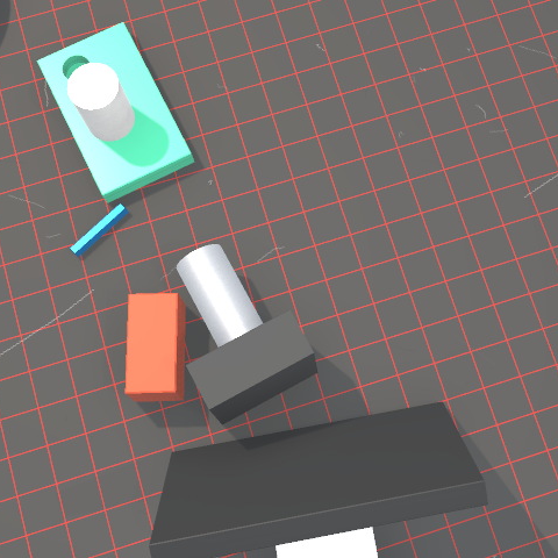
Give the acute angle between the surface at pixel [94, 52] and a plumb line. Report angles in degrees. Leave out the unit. 90
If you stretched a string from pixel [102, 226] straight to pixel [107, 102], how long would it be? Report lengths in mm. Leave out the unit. 79
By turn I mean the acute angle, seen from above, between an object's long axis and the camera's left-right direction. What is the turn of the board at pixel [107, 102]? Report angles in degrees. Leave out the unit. 64
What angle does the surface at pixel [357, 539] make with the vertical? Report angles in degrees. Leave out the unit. 90
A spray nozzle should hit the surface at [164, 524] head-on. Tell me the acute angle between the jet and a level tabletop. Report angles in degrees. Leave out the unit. 28
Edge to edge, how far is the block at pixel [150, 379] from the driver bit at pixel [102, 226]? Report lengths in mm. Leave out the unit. 48
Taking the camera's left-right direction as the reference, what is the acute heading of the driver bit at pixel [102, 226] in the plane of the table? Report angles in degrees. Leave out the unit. 44
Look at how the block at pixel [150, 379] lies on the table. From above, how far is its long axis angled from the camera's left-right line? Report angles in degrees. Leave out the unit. 90
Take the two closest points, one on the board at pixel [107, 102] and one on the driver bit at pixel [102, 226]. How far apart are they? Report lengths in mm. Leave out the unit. 5
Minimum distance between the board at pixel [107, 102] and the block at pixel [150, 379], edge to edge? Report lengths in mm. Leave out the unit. 71
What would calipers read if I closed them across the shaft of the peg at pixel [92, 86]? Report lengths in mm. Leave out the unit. 30
